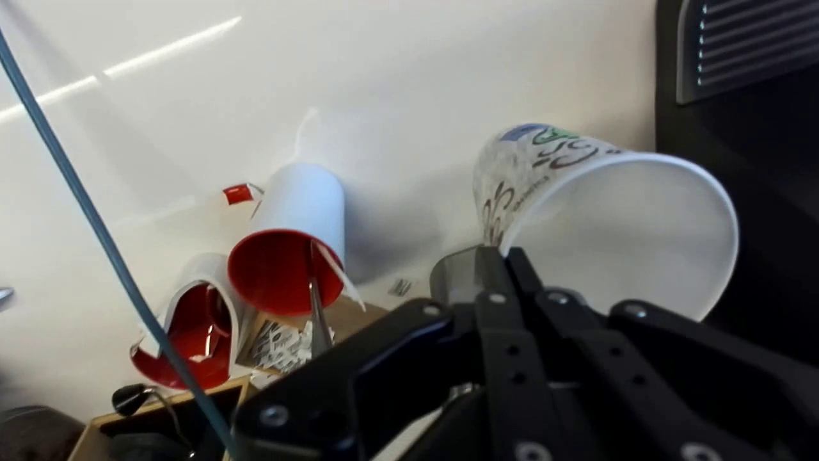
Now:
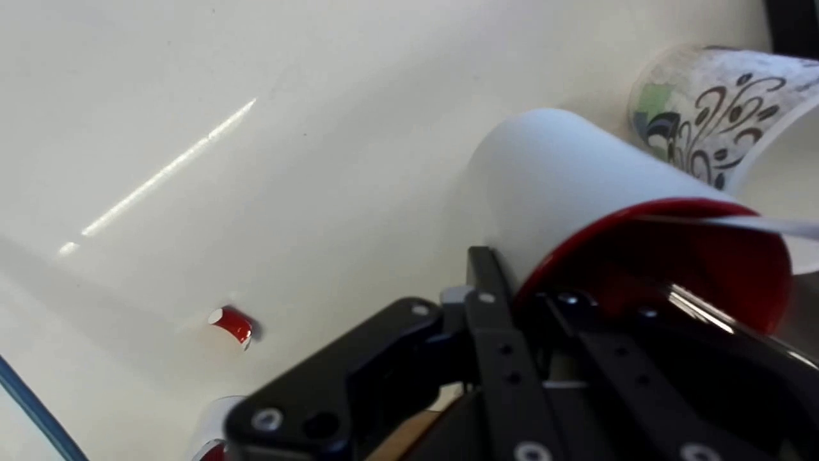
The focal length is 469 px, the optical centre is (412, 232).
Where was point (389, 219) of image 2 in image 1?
[380, 146]
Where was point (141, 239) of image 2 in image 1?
[191, 111]
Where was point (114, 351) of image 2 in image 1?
[136, 196]
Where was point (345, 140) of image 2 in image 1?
[367, 79]
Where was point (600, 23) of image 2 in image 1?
[557, 48]
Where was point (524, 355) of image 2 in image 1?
on the gripper
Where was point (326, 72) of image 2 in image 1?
[368, 27]
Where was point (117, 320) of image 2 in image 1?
[148, 171]
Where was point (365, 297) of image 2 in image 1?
[345, 202]
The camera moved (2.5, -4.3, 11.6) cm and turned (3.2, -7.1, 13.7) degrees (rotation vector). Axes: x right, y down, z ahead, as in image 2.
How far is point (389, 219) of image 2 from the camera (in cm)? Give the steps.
Same point in image 1: (380, 146)
Lens distortion: small
With the camera's turn undone = (380, 146) rotated by (-3.2, 7.1, -13.7) degrees = (422, 176)
Parallax in y = 176 − 219 = -43 px
Pixels from centre = 176 − 232 = -56 px
Depth = (focal length × move down − pixels from centre × move ahead) ÷ parallax = (469 × (-4.3) − (-56) × 11.6) ÷ (-43) = (-2016.7 − (-649.6)) ÷ (-43) = -1367.1 ÷ (-43) = 31.8 cm
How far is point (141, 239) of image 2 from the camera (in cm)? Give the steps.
Same point in image 1: (191, 111)
Lens distortion: small
With the camera's turn undone = (191, 111) rotated by (-3.2, 7.1, -13.7) degrees = (242, 189)
Parallax in x = 242 − 141 = 101 px
Pixels from centre = 242 − 412 = -170 px
Depth = (focal length × move right − pixels from centre × move ahead) ÷ parallax = (469 × 2.5 − (-170) × 11.6) ÷ 101 = (1172.5 − (-1972)) ÷ 101 = 3144.5 ÷ 101 = 31.1 cm
